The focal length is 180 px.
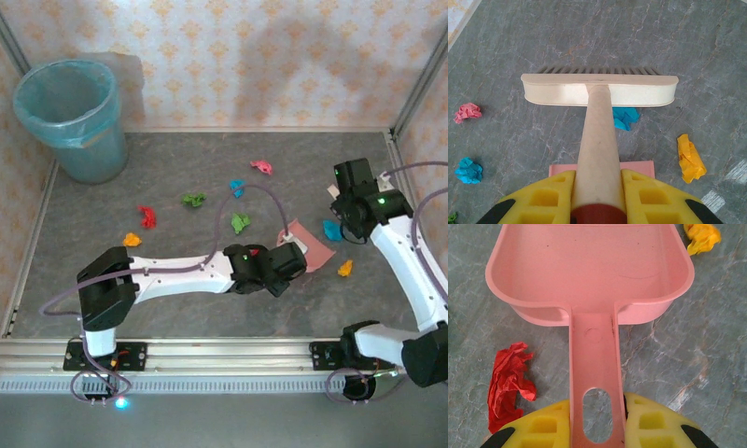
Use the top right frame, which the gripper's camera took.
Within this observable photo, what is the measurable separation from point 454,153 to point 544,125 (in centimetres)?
23.2

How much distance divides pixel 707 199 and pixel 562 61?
1.028ft

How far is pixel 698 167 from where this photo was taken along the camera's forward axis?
234 mm

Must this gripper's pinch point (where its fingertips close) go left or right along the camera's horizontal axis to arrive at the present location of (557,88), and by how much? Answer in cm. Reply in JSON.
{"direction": "left", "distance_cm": 3.9}

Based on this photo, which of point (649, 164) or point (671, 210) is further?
point (649, 164)

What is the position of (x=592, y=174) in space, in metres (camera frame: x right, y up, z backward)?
(-0.003, -0.028, -0.078)

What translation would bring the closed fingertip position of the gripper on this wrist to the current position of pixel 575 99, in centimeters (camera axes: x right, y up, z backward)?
(-2.4, 4.5, -8.0)

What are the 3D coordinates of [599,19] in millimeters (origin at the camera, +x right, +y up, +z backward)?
(0, 159, -317)

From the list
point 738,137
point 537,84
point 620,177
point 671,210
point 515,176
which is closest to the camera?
point 671,210

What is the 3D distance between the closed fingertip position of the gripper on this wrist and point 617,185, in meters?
0.019

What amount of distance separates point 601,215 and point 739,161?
26.0 cm

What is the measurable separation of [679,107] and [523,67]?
292 mm

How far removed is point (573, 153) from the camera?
12.28 inches

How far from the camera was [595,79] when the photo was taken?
0.171 meters

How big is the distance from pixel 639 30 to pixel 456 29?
0.422 metres

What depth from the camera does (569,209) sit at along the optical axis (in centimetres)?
6.7

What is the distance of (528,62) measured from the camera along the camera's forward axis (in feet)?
1.159

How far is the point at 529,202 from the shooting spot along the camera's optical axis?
69 mm

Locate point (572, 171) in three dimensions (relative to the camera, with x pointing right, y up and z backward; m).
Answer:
(-0.013, -0.029, -0.087)

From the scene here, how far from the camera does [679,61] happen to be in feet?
0.896

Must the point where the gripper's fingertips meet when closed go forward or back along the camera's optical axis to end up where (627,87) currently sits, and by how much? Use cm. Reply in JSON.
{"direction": "forward", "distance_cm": 7.3}

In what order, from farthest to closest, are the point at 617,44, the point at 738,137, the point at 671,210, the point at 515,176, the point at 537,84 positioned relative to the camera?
the point at 515,176 > the point at 617,44 > the point at 738,137 > the point at 537,84 > the point at 671,210

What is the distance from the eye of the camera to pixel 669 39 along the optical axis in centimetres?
28.0

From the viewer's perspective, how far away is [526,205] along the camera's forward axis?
0.216 ft

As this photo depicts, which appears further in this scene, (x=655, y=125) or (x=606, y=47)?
(x=606, y=47)

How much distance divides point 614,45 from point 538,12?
0.569 ft
